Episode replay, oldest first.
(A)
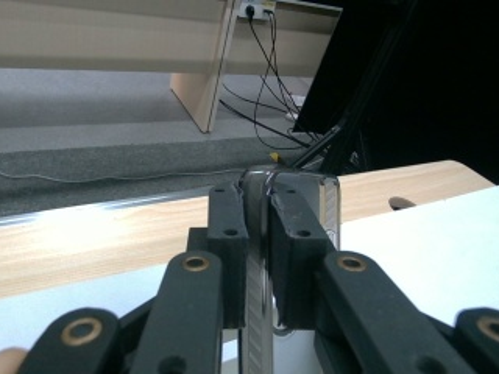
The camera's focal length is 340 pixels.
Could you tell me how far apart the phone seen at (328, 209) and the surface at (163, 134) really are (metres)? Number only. 1.70
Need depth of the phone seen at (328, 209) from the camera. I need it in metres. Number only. 0.13
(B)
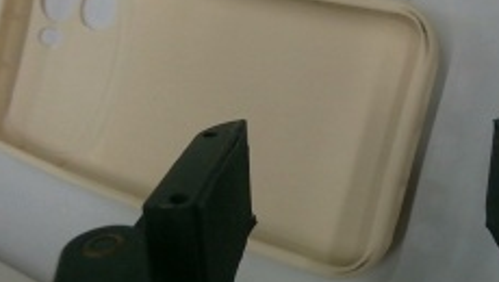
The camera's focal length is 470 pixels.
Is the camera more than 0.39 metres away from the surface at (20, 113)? No
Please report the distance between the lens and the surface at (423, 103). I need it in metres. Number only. 0.13
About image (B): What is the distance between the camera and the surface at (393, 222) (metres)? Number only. 0.13
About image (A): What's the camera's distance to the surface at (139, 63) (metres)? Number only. 1.46
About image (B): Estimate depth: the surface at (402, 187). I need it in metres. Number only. 0.13
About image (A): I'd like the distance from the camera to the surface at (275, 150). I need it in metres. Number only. 1.86
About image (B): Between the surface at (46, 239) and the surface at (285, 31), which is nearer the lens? surface at (285, 31)
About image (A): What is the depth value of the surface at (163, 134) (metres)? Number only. 1.74
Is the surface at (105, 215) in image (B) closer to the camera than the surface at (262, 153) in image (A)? Yes
